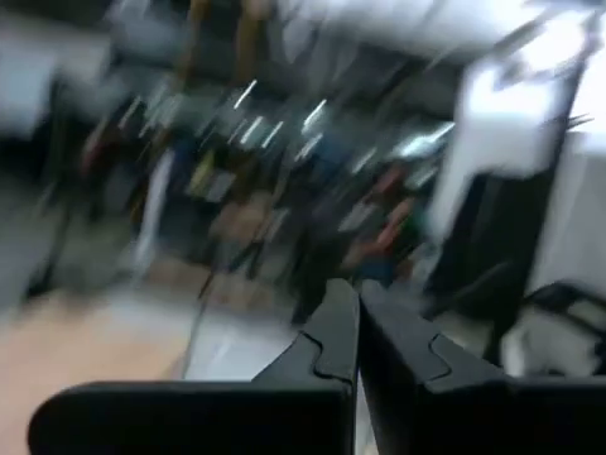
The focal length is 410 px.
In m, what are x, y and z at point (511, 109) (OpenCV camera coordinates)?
(1.533, -0.865, 2.938)

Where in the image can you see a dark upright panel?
(501,240)

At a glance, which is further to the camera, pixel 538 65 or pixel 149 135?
pixel 149 135

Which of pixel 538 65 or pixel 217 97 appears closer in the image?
pixel 538 65

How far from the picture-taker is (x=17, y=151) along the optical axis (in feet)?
12.54

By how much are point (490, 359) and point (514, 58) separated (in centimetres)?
300.8

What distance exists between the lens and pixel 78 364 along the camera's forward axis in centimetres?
44.9

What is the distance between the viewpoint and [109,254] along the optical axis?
3.59m

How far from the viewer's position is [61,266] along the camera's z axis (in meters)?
3.26

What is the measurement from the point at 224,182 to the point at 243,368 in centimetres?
327.0

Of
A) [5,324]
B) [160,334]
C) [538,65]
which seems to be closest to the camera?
[5,324]

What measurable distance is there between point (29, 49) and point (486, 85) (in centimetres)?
391.5

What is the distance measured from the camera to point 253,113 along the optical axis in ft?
12.23

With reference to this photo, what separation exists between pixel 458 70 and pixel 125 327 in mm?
3621

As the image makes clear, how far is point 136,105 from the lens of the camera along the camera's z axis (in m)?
3.77

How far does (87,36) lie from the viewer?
368.9 centimetres

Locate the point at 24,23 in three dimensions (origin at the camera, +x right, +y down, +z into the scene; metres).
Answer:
(-2.447, -1.795, 3.658)

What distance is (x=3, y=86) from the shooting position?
3.73 metres
